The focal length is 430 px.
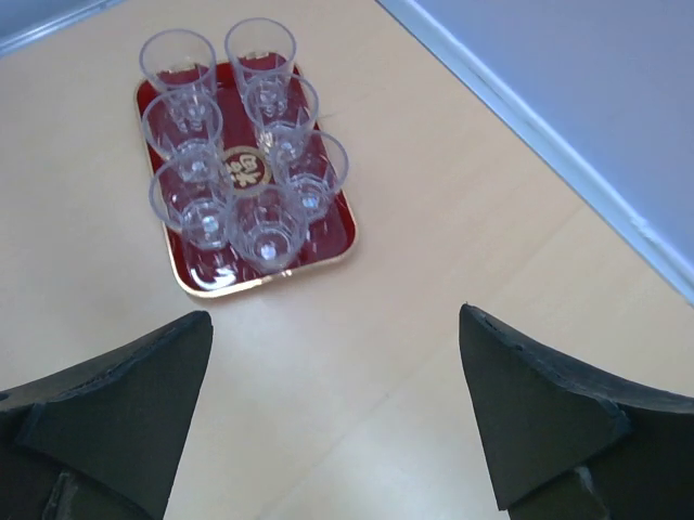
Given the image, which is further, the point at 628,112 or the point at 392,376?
the point at 628,112

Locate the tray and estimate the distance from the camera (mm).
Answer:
[206, 280], 373 mm

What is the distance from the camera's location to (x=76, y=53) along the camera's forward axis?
0.436m

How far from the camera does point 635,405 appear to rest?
0.208 ft

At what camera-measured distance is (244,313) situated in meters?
0.374

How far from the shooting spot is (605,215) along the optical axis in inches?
17.95

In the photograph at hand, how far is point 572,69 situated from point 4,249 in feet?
1.825

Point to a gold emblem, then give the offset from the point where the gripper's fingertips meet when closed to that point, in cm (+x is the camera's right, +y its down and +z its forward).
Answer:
[244,169], offset (-9.6, -11.0, 26.7)

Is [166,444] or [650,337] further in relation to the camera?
[650,337]

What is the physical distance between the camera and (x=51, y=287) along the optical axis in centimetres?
36.1

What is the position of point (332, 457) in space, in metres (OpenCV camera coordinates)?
(-0.014, 0.158, 0.347)

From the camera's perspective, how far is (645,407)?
61 millimetres

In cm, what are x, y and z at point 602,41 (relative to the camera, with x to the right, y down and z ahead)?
(23.2, -20.3, 38.7)

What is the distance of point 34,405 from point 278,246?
0.321m

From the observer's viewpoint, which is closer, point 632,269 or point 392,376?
point 392,376

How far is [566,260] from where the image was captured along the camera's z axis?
16.94 inches

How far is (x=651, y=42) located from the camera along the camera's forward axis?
359 mm

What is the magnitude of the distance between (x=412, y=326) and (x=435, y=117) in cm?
23.2

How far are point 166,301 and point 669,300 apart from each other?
488mm
